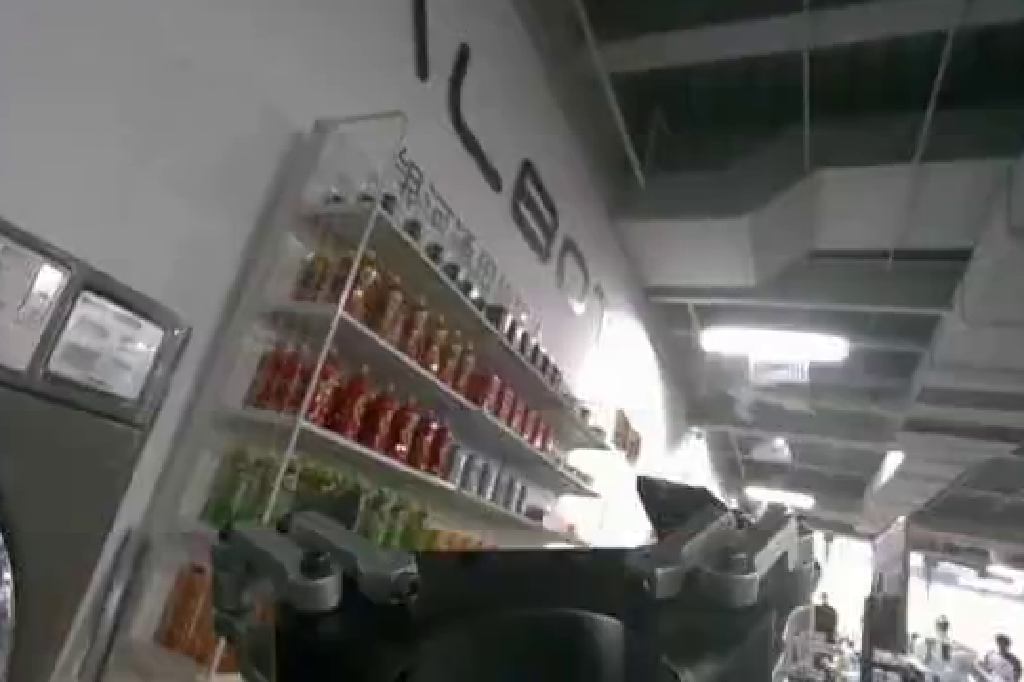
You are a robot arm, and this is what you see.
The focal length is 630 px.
For my lab report, what is the width of the white label at (109, 345)?
A. 1.8 in
B. 0.8 in
C. 0.4 in
D. 4.0 in
Answer: D.
